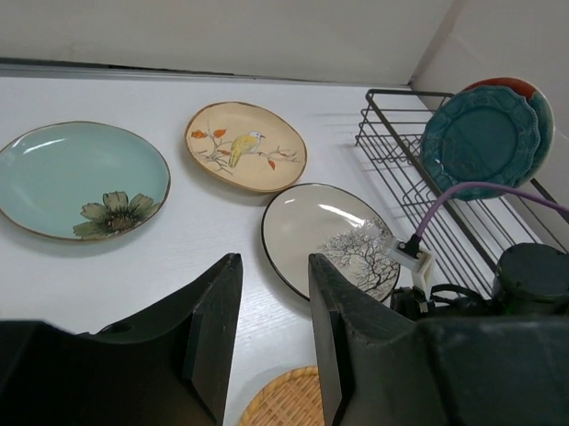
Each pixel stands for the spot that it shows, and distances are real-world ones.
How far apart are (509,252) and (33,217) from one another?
49.0 cm

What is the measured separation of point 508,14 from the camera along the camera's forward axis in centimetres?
75.9

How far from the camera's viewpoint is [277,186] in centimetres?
55.3

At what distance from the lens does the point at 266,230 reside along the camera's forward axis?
0.487 m

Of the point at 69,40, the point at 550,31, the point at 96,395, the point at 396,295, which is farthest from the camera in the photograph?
the point at 550,31

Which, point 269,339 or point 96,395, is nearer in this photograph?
point 96,395

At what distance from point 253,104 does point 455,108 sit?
380 mm

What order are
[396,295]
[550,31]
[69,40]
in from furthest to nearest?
[550,31] > [69,40] > [396,295]

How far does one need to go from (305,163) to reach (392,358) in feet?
1.820

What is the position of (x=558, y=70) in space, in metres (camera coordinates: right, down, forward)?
(0.541, -0.282, 0.703)

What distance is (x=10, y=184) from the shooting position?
417 mm

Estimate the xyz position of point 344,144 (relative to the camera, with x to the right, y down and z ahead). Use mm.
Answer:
(115, -132, 695)

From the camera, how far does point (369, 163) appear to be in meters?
0.685

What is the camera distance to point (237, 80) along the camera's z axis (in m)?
0.717

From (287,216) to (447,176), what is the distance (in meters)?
0.349

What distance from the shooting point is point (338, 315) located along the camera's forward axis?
3.16 inches

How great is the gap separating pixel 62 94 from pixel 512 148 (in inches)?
28.57

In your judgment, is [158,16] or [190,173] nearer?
[190,173]

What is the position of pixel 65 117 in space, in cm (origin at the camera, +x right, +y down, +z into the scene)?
(-31.5, -13.8, 51.8)

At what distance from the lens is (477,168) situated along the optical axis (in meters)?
0.647

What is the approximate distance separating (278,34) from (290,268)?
19.11 inches

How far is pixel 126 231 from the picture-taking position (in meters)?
0.422

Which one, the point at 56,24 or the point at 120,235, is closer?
the point at 120,235
